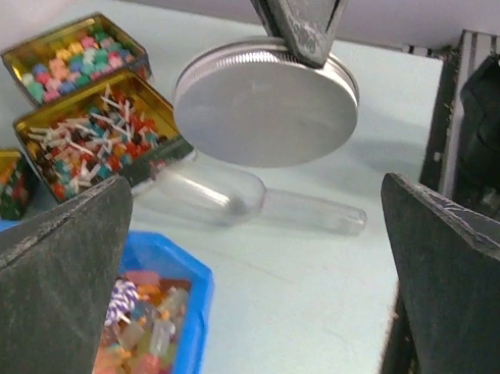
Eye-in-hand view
What's the minimum gripper opening that fits around the lid at <266, 109> in centimeters? Tell me briefly.
8 centimetres or so.
Give me the range from the camera to the lid at <266, 109>. I need it in centimeters. Tell me briefly.
About 19 centimetres.
